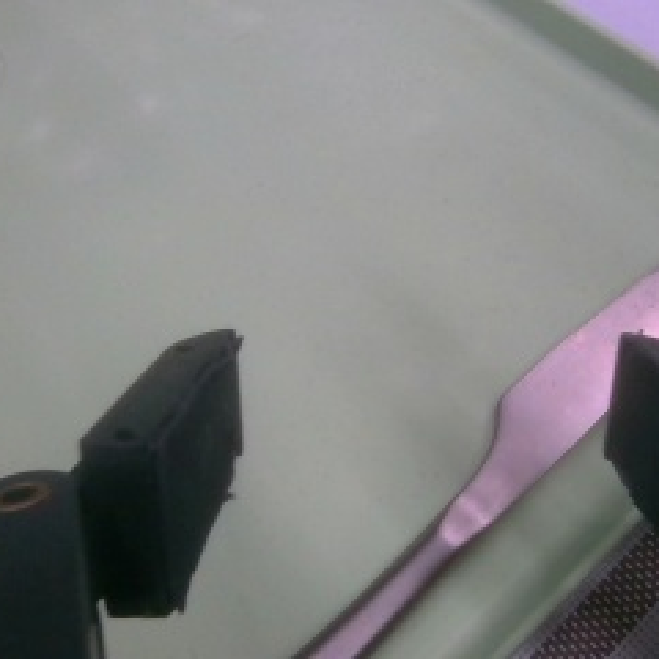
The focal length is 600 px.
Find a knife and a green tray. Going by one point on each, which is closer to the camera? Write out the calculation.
Knife: at (597, 366), depth ≈ 15.5 cm
Green tray: at (130, 179), depth ≈ 20.5 cm
Compare the depths: 15.5 < 20.5
Closer to the camera: knife
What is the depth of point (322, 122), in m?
0.200
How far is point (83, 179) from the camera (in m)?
0.209
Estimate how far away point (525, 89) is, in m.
0.192
